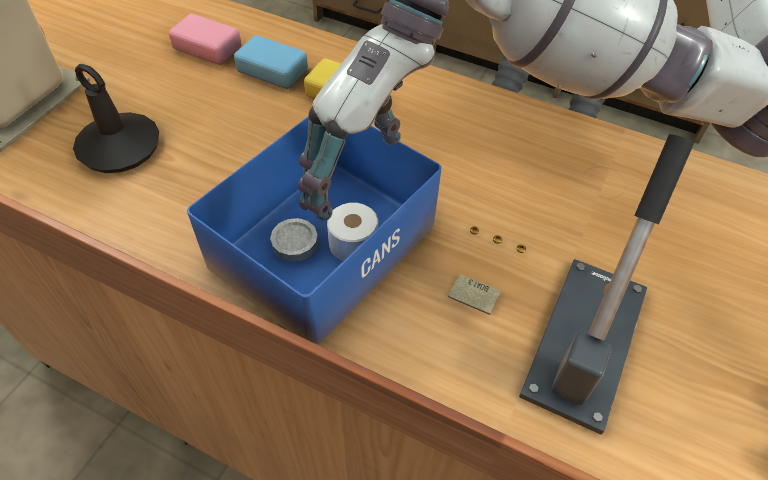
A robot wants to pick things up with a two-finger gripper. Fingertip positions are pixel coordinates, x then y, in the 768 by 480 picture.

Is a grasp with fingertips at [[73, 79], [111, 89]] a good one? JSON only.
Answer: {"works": true}

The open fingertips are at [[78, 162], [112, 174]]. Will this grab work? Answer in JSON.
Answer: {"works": false, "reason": "finger_hits_object"}

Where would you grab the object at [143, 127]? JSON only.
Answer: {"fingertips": [[79, 90], [112, 80]]}

